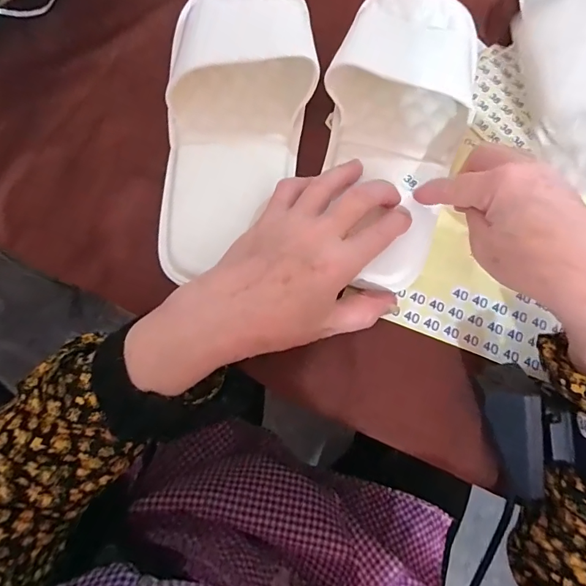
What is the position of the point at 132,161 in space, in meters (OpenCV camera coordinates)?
(-0.119, -0.101, 0.329)

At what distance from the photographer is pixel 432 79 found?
0.302 metres

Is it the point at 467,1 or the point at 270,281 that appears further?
the point at 467,1

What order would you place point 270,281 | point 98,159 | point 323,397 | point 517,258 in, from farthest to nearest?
point 98,159
point 323,397
point 270,281
point 517,258

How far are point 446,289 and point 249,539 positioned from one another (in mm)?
321

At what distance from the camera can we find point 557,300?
0.211m

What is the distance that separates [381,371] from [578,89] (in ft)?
0.759

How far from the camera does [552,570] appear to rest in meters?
0.262

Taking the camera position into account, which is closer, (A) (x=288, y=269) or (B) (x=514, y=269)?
(B) (x=514, y=269)

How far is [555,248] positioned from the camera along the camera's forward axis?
20.5 centimetres

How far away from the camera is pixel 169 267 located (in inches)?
12.05

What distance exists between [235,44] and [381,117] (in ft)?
0.421

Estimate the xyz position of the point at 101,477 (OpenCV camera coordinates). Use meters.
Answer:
(-0.110, 0.103, 0.289)

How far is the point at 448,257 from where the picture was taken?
0.308m

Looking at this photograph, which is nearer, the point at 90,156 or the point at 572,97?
the point at 572,97

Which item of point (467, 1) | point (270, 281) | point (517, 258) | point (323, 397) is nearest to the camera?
point (517, 258)

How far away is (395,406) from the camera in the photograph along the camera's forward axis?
0.969 feet

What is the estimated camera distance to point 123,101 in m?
0.337

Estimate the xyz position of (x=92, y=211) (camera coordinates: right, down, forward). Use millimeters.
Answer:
(-143, -62, 324)

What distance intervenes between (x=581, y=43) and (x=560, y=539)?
30.1 cm

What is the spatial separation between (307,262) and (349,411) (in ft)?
0.348

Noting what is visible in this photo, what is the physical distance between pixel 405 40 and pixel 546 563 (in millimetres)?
356

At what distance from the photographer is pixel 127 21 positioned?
14.55 inches
